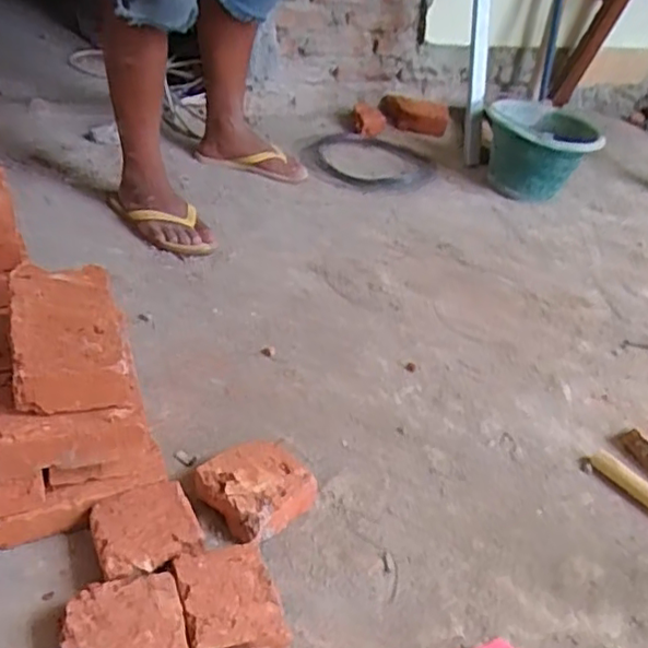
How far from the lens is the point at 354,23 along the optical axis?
4.629 ft

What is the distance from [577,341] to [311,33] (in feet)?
2.605

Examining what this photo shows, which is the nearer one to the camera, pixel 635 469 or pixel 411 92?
pixel 635 469

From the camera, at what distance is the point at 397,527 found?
0.793 metres

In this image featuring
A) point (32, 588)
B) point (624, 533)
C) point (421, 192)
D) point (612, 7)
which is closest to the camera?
point (32, 588)

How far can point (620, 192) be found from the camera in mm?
1510

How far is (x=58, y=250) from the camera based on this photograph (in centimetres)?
110.1

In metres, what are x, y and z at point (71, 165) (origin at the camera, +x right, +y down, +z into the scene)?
(-0.503, -0.314, 1.380)

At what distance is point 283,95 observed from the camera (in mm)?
1534

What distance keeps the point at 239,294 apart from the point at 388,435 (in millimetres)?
343

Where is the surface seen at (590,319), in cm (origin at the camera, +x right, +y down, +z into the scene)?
(44.1, -0.6, 115.6)

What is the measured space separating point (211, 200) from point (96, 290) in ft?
1.860

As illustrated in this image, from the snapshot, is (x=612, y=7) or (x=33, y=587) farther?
(x=612, y=7)

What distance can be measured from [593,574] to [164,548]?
1.568 ft

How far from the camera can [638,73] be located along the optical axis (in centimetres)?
179.8

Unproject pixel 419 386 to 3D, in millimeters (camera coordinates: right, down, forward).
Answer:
(134, 89, 972)

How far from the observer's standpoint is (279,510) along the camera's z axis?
2.372 feet

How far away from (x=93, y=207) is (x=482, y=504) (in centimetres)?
86.8

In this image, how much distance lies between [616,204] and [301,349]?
32.96 inches

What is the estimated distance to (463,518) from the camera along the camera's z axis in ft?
2.660

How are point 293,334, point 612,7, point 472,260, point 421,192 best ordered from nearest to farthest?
point 293,334, point 472,260, point 421,192, point 612,7

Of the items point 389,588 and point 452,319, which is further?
point 452,319

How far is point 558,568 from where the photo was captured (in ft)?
2.520
